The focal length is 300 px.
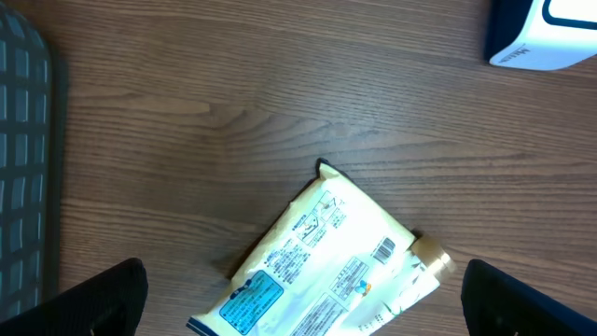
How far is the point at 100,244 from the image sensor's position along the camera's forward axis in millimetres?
333

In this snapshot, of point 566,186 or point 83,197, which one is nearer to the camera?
point 83,197

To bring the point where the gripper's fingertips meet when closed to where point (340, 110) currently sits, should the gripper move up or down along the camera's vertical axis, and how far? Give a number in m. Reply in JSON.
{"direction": "up", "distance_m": 0.098}

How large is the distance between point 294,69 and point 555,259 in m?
0.385

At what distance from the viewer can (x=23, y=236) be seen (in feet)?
0.853

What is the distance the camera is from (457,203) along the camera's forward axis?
351 millimetres

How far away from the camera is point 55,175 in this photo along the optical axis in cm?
30.7

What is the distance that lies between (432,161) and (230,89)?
0.240 metres

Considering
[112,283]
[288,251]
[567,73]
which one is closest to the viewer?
[112,283]

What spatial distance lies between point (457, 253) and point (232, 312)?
0.860 feet

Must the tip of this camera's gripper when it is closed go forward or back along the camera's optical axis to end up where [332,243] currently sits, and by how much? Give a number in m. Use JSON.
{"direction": "forward", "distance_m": 0.223}

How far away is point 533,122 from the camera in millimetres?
349

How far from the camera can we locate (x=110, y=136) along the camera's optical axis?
0.325m

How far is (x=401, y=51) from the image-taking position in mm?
335

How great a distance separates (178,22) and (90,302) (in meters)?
0.323

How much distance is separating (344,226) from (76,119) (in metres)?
0.308

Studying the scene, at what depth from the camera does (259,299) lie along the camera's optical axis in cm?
30.0

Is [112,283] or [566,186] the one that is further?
[566,186]

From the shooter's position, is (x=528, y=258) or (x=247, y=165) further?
(x=528, y=258)

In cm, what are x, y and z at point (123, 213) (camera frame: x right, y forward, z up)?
(-19.4, 33.2, -4.9)

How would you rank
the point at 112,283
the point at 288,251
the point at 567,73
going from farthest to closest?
the point at 567,73, the point at 288,251, the point at 112,283

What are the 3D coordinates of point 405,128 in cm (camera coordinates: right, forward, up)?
(11.9, 34.2, 4.6)

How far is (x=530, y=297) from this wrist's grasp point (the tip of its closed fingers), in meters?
0.060

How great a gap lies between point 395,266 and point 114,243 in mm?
306

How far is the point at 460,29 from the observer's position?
337 millimetres

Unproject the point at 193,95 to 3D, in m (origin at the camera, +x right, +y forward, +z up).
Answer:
(-0.115, 0.327, 0.079)

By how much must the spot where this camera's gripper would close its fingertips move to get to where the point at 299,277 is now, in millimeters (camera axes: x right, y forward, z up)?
(1, 214, -77)
